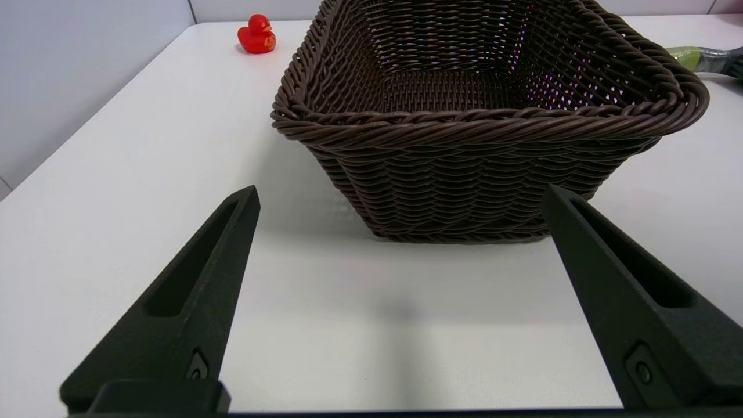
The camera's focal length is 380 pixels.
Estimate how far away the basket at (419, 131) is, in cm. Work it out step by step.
Actual span ≈ 17.2 cm
Edge pixels: (274, 120), (695, 120)
Apparent span = 695 - 274 = 421 px
Distance from the camera = focal length * actual span / apparent span = 380 * 17.2 / 421 = 15.5 cm
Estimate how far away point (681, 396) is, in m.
0.06
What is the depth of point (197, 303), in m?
0.07
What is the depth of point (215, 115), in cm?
38.5
